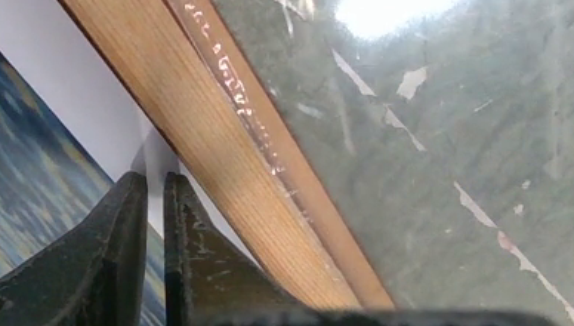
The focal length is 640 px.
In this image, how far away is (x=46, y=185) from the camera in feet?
0.470

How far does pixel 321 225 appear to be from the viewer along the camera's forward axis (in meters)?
0.178

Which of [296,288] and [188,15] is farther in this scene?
[296,288]

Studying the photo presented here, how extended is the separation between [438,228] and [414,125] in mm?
40

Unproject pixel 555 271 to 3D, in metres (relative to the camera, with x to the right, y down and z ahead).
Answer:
(0.082, 0.033, 0.219)

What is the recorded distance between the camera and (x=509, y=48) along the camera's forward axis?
161 millimetres

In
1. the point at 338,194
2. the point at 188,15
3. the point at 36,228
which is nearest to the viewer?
the point at 188,15

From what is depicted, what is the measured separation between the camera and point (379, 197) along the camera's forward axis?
17.9 cm

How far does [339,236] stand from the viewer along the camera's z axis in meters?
0.183

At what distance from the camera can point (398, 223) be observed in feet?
0.614

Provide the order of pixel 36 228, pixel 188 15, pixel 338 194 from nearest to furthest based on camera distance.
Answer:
pixel 188 15
pixel 36 228
pixel 338 194

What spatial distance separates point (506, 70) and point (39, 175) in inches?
4.54

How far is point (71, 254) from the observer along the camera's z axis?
0.091 metres

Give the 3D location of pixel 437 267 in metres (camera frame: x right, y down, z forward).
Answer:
(0.043, 0.030, 0.203)

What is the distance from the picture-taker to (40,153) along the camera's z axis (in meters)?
0.137

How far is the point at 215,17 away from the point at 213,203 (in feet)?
0.149

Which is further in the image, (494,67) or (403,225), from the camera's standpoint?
(403,225)

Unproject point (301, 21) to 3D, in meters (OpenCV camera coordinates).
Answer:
(0.003, -0.031, 0.140)

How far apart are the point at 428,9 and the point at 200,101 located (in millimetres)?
56

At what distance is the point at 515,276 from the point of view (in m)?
0.215

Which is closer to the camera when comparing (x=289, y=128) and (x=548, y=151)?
(x=289, y=128)

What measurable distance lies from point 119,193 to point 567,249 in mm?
150
